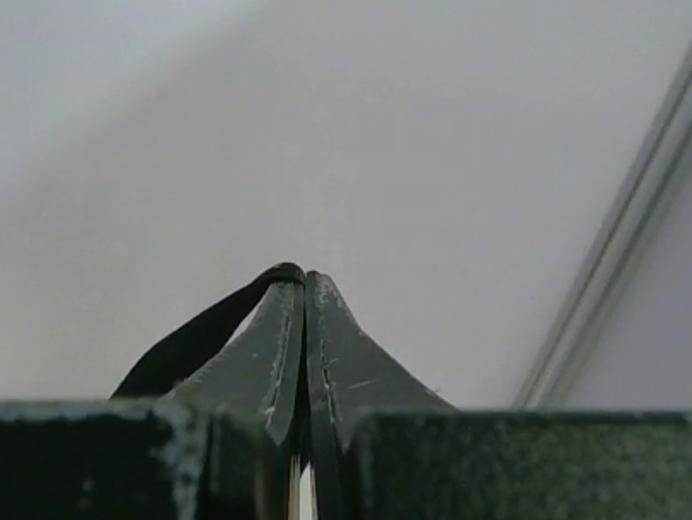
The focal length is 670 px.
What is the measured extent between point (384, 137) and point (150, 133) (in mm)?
197

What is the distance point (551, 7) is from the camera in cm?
52.6

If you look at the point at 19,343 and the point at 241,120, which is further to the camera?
the point at 19,343

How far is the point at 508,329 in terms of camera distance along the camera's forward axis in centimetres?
70.1

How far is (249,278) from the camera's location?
627 mm

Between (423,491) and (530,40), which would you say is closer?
(423,491)

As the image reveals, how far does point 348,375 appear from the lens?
3.48 inches

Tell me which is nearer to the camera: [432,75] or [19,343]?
[432,75]

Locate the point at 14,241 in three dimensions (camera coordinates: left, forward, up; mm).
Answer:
(293, 573, 17)

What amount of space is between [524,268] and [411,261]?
11.3 cm

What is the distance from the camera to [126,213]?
0.575 meters

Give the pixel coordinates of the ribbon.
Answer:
(191, 341)

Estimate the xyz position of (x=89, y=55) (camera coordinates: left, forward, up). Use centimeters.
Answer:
(20.1, 50.1, 16.1)

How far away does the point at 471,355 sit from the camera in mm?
713

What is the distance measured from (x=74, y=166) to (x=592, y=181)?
18.11 inches

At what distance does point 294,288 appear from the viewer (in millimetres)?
129

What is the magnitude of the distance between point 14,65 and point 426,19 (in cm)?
32.6

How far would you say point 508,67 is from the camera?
550 mm
